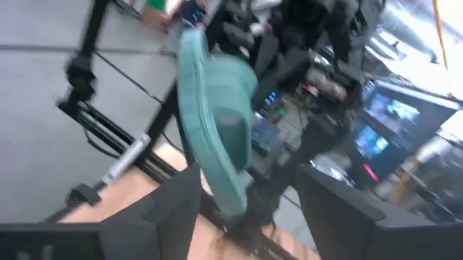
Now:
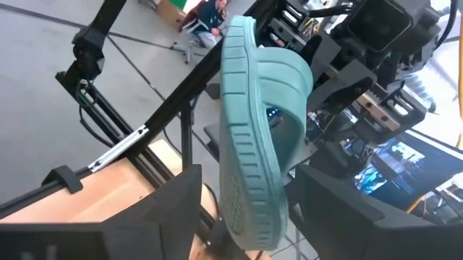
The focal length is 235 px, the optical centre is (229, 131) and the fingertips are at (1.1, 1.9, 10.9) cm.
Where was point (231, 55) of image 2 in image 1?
[184, 74]
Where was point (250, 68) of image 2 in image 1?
[198, 83]
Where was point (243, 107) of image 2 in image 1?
[195, 118]
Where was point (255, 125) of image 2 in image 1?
[206, 133]
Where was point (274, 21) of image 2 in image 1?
[226, 24]
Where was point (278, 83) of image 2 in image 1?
[223, 88]
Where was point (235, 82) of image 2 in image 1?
[188, 98]
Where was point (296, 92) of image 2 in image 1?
[240, 92]
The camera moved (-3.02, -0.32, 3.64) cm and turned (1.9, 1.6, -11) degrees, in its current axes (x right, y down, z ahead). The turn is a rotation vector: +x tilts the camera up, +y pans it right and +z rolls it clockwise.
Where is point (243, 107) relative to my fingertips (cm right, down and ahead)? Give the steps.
Same point in image 1: (195, 118)
Lens distortion: small
With the camera's turn undone = (195, 118) rotated by (-1.9, -1.6, 11) degrees = (191, 119)
Shift in x = 191 - 243 = -52 px
Pixels from centre = 191 - 229 = -38 px
Depth = (focal length × move right - pixels from centre × move ahead) / shift = (235 × (-3.02) - (-38) × 3.64) / (-52) = (-709.7 - (-138.32)) / (-52) = -571.38 / (-52) = 11.0 cm
Right of the camera = (x - centre x) × depth / focal length = (243 - 229) × 11.0 / 235 = 0.7 cm
Down from the camera = (y - centre y) × depth / focal length = (107 - 131) × 11.0 / 235 = -1.1 cm
Offset = (right, down, depth) - fingertips = (0.7, -1.1, 11.0) - (1.1, 1.9, 10.9) = (-0.4, -3.0, 0.1) cm
Is that point where the fingertips would close? no
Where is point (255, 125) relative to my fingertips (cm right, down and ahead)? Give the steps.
Same point in image 1: (206, 133)
Lens distortion: small
With the camera's turn undone = (206, 133) rotated by (-1.9, -1.6, 11) degrees = (199, 136)
Shift in x = 199 - 255 = -56 px
Pixels from centre = 199 - 229 = -30 px
Depth = (focal length × move right - pixels from centre × move ahead) / shift = (235 × (-3.02) - (-30) × 3.64) / (-56) = (-709.7 - (-109.2)) / (-56) = -600.5 / (-56) = 10.7 cm
Right of the camera = (x - centre x) × depth / focal length = (255 - 229) × 10.7 / 235 = 1.2 cm
Down from the camera = (y - centre y) × depth / focal length = (125 - 131) × 10.7 / 235 = -0.3 cm
Offset = (right, down, depth) - fingertips = (1.2, -0.3, 10.7) - (1.1, 1.9, 10.9) = (0.1, -2.2, -0.2) cm
Is that point where the fingertips would close? no
